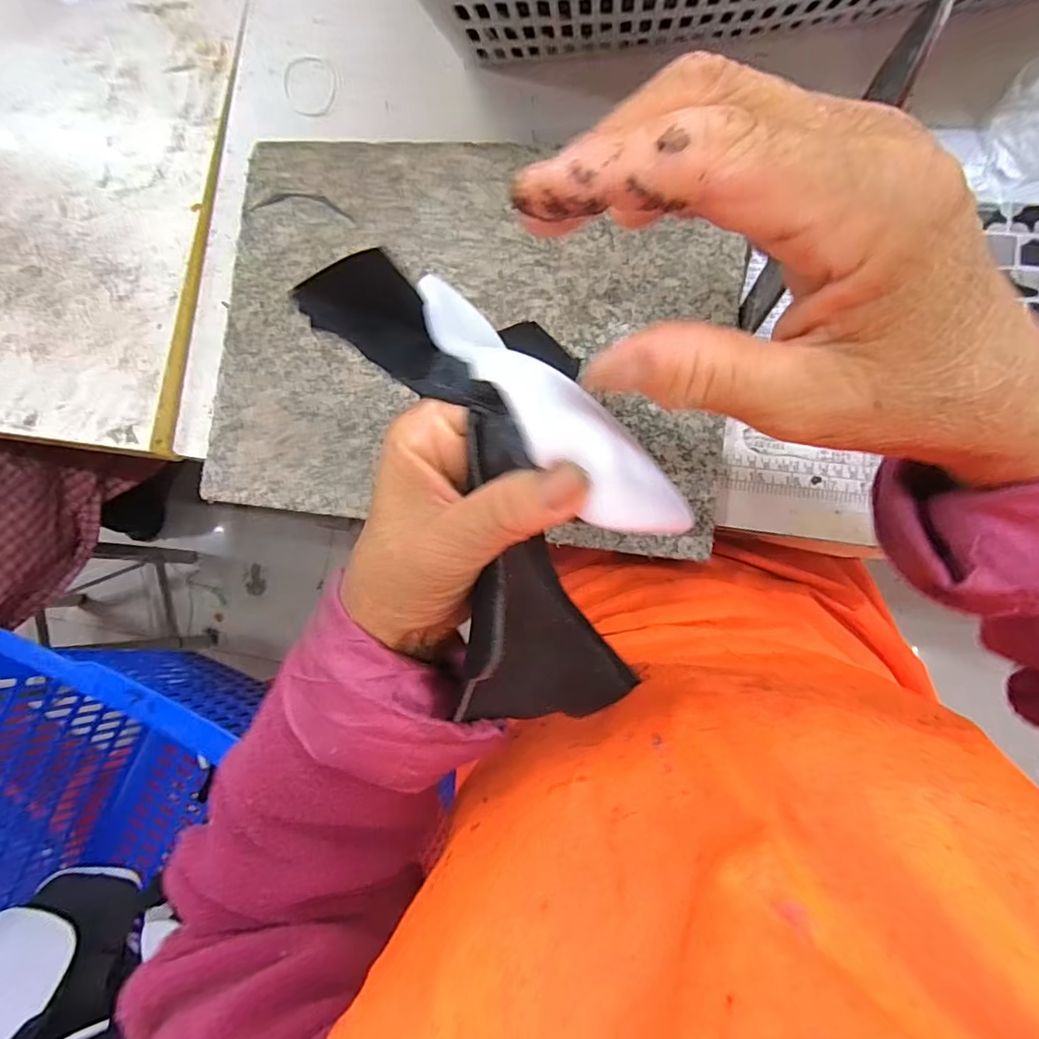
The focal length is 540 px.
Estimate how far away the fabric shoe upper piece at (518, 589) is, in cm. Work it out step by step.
Opposite edges: (382, 248), (560, 715)
True span ≈ 18.9 cm
Span in pixels = √((560 − 382)² + (715 − 248)²) = 500 px
Distance = focal length × true span ÷ span in pixels = 540 × 18.9 ÷ 500 = 20.4 cm
